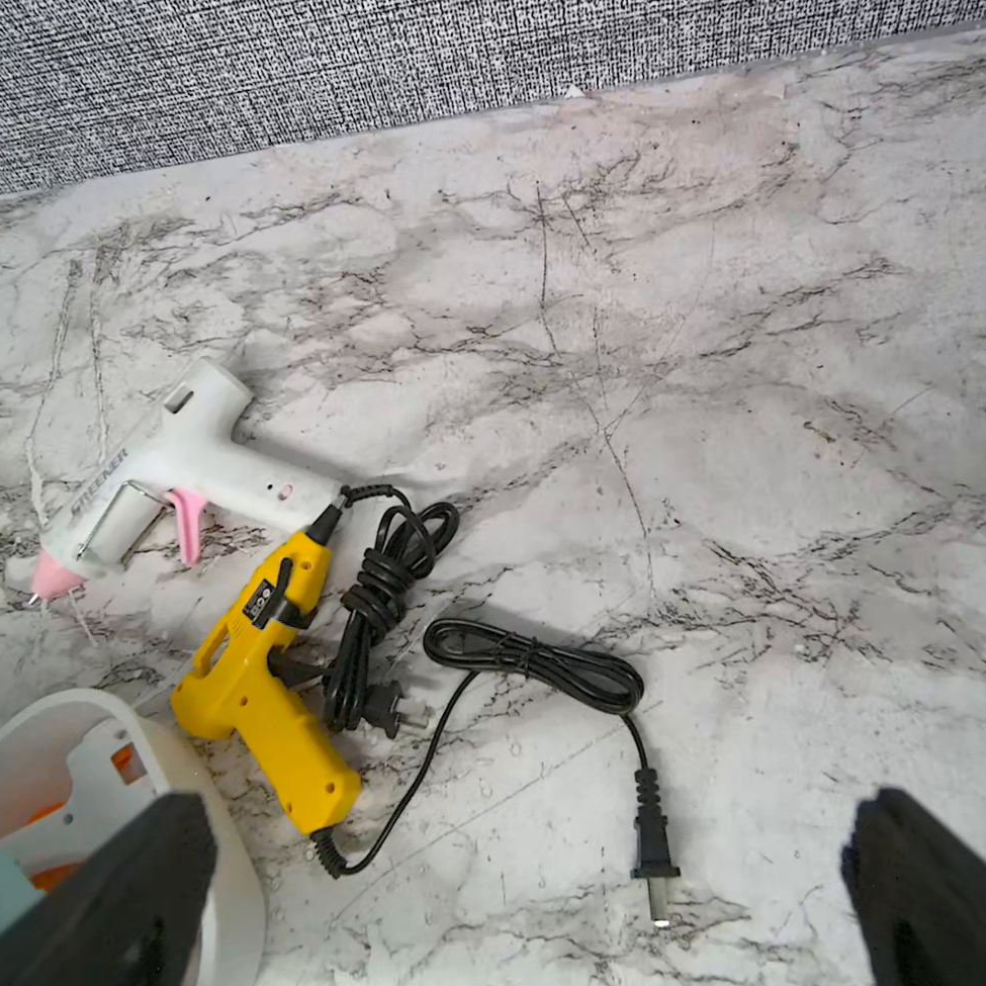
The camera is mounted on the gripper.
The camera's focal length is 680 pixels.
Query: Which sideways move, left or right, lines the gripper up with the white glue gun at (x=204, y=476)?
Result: left
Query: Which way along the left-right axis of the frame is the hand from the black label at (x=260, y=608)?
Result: right
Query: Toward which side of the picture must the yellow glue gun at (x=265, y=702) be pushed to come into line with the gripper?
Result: right
